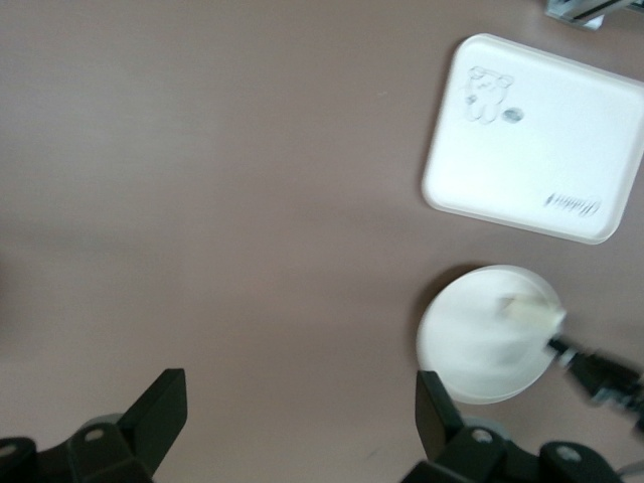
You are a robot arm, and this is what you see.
### I want to know how far point (190, 337) is from point (392, 130). Report lengths in metres. Number only.
0.371

### Depth reading at point (265, 129)? Report lengths in metres. Number only.
0.470

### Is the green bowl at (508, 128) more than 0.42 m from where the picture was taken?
can't see any green bowl

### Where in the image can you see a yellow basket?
no yellow basket in this image

